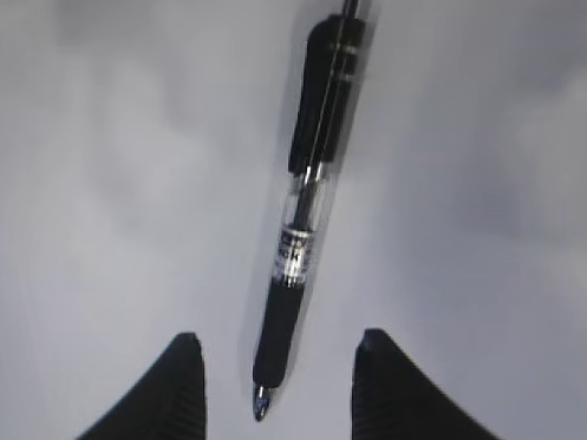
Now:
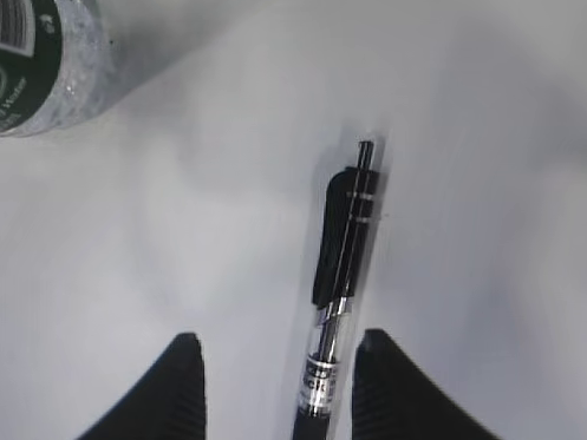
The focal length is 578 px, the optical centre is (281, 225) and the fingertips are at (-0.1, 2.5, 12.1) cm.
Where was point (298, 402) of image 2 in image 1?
[272, 273]
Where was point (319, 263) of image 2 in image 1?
[297, 126]
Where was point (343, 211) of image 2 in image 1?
[324, 68]
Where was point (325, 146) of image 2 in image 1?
out of view
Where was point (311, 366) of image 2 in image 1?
[286, 235]
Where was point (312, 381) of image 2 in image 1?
[287, 251]
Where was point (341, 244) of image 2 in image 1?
[321, 104]
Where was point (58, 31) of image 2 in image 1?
out of view
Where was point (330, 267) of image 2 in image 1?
[308, 130]
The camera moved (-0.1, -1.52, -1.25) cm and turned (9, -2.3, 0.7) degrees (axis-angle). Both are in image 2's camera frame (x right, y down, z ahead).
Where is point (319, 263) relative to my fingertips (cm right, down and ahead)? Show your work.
Match in image 1: (297, 126)
Lens distortion: small
With the camera's turn undone = (297, 126) rotated by (-9, 2.3, -0.7) degrees = (319, 217)
Shift in y = 217 − 263 = -46 px
Pixels from centre = 217 − 225 = -8 px
Depth = (focal length × move down − pixels from centre × move ahead) / shift = (578 × (-1.52) − (-8) × (-1.25)) / (-46) = (-878.56 − 10) / (-46) = -888.56 / (-46) = 19.3 cm
Right of the camera = (x − centre x) × depth / focal length = (319 − 281) × 19.3 / 578 = 1.3 cm
Down from the camera = (y − centre y) × depth / focal length = (263 − 225) × 19.3 / 578 = 1.3 cm
From the fingertips = (right, down, depth) − fingertips = (1.3, 1.3, 19.3) − (-0.1, 2.5, 12.1) = (1.4, -1.2, 7.2) cm
Between the fingers? no
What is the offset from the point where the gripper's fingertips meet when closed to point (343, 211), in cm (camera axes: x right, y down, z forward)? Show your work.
Match in image 1: (324, 68)
Lens distortion: small
With the camera's turn undone = (324, 68) rotated by (-9, 2.3, -0.7) degrees = (345, 161)
Shift in y = 161 − 211 = -50 px
Pixels from centre = 161 − 225 = -64 px
Depth = (focal length × move down − pixels from centre × move ahead) / shift = (578 × (-1.52) − (-64) × (-1.25)) / (-50) = (-878.56 − 80) / (-50) = -958.56 / (-50) = 19.2 cm
Right of the camera = (x − centre x) × depth / focal length = (343 − 281) × 19.2 / 578 = 2.1 cm
Down from the camera = (y − centre y) × depth / focal length = (211 − 225) × 19.2 / 578 = -0.5 cm
From the fingertips = (right, down, depth) − fingertips = (2.1, -0.5, 19.2) − (-0.1, 2.5, 12.1) = (2.2, -3.0, 7.1) cm
Between the fingers? no
